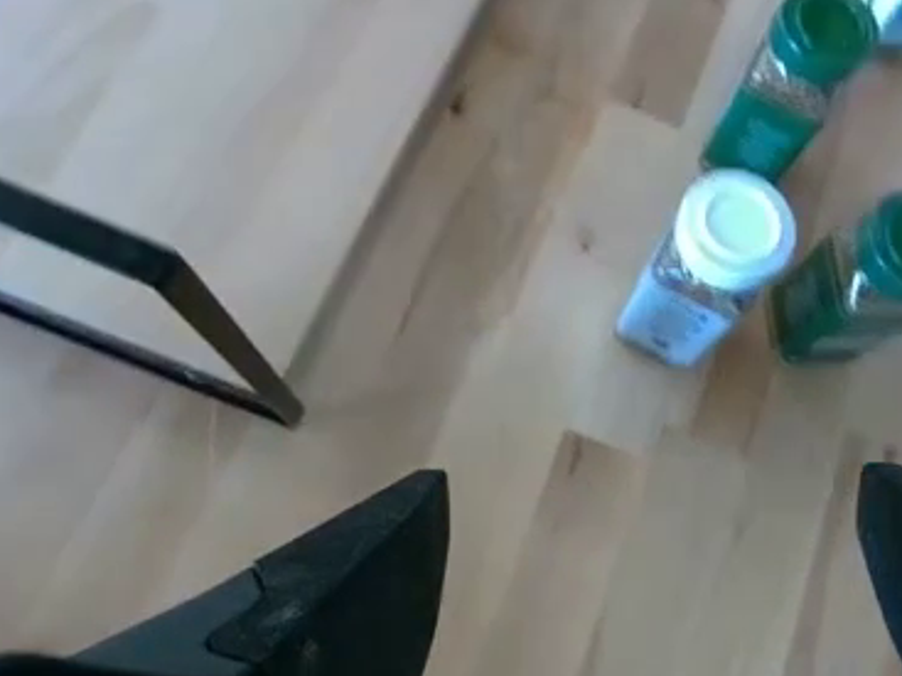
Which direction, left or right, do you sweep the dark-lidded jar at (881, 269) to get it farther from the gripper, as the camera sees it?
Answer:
Right
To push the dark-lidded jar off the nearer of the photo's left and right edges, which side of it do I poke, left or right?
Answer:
Left
